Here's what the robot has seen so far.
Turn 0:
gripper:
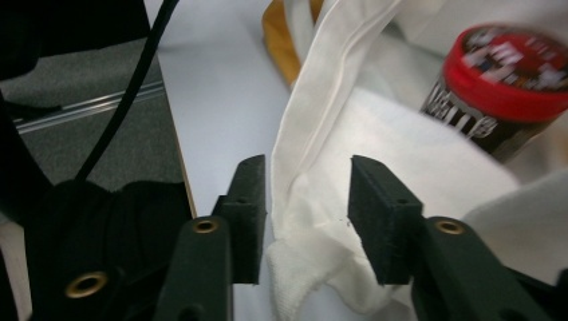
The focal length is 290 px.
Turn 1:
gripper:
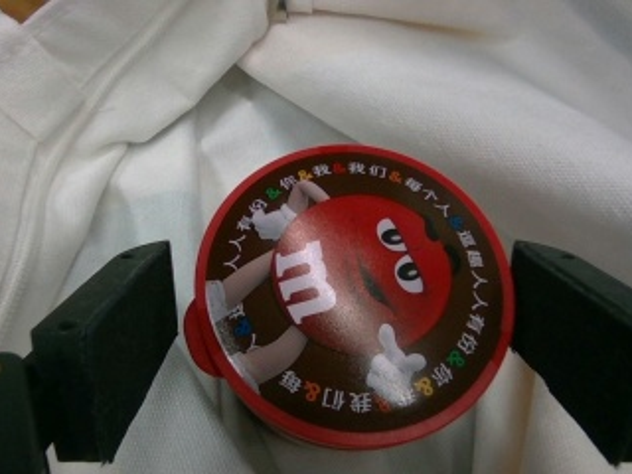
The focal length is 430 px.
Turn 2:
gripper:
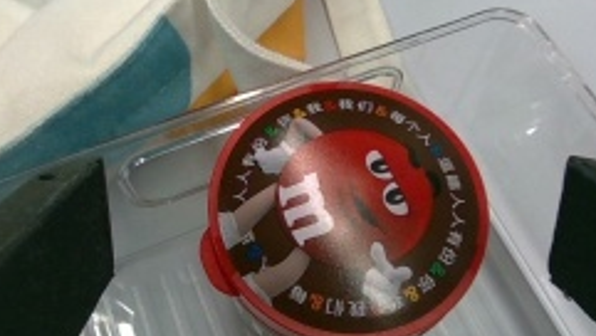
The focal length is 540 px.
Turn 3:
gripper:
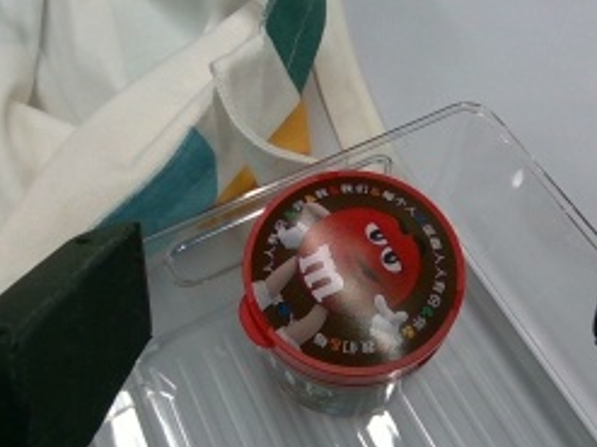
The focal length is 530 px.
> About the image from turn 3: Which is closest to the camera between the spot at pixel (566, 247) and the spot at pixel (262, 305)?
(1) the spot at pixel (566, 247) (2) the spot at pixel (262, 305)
(2) the spot at pixel (262, 305)
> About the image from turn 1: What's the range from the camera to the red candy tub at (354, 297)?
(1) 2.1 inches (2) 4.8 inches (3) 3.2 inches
(3) 3.2 inches
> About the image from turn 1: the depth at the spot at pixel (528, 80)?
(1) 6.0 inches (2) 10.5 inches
(1) 6.0 inches
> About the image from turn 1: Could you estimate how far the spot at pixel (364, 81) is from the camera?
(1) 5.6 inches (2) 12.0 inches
(1) 5.6 inches
